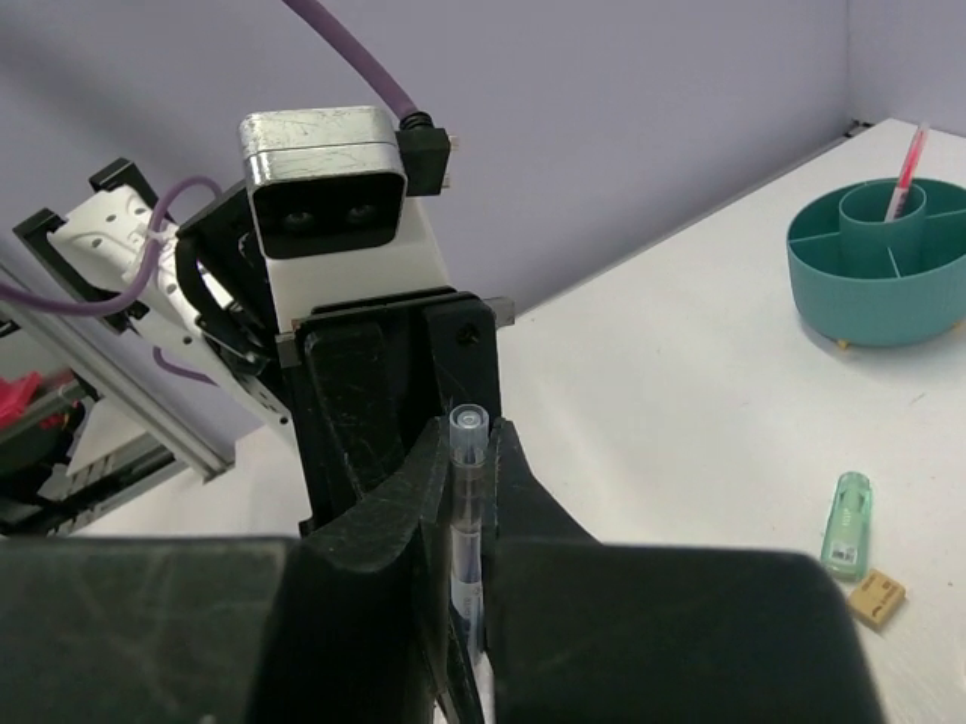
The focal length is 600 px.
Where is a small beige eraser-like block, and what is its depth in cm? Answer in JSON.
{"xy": [877, 596], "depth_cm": 38.5}
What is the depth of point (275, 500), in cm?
70.6
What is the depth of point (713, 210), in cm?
82.1
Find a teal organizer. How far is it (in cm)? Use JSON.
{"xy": [877, 282], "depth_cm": 46.7}
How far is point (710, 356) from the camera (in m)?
0.60
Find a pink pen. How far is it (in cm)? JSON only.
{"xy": [897, 202], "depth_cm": 50.2}
